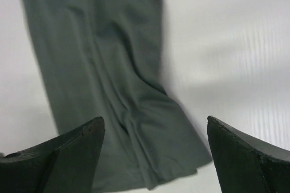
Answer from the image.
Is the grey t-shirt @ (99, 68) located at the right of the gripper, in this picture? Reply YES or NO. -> NO.
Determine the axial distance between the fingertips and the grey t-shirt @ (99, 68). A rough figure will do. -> Looks like 0.12 metres.
